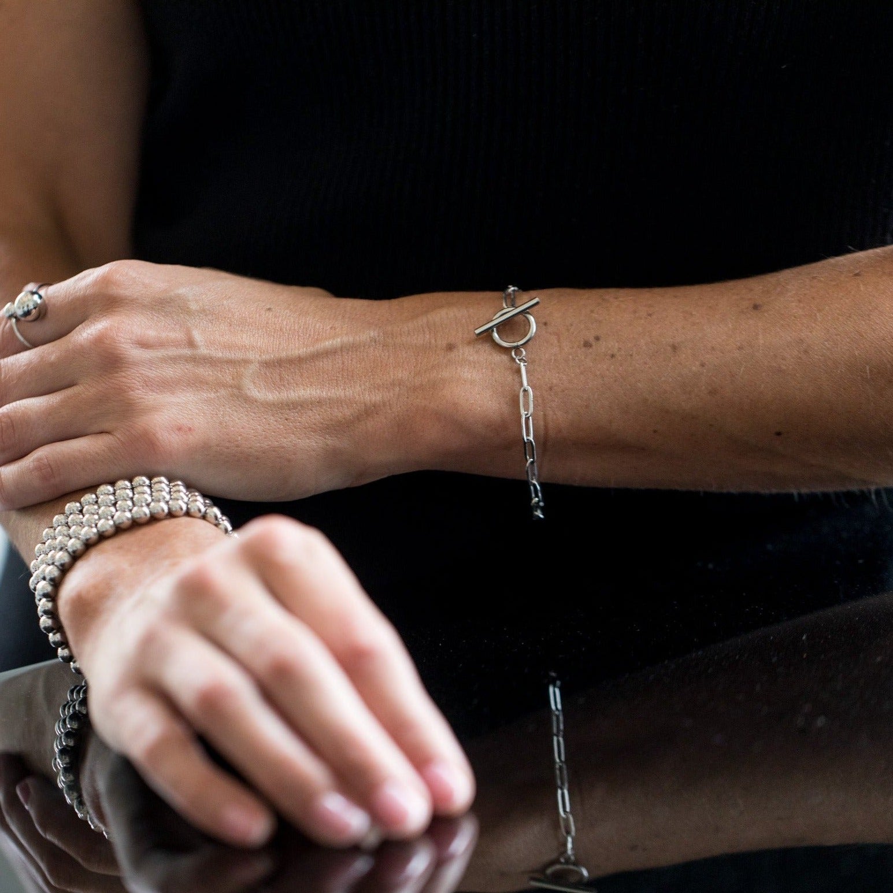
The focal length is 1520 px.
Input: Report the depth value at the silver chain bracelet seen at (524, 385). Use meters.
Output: 0.440 meters
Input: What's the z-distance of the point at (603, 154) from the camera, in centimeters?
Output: 48.7 centimeters
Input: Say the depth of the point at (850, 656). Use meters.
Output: 0.369 meters
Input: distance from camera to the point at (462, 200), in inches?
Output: 19.8 inches
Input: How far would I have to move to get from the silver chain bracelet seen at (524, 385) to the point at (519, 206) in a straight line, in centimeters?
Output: 8.6 centimeters
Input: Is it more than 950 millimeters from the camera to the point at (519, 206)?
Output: no
